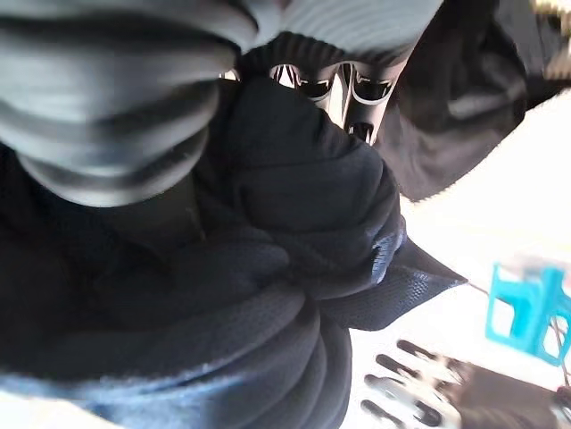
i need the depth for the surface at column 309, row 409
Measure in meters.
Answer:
0.072 meters
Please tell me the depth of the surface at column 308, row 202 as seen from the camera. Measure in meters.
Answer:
0.076 meters
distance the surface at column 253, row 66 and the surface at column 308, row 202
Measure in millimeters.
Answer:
43 millimeters
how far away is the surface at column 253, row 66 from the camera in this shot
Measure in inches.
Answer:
3.2 inches
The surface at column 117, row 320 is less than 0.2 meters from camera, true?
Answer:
Yes
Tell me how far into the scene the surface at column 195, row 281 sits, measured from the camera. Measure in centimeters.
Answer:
6.5 centimeters
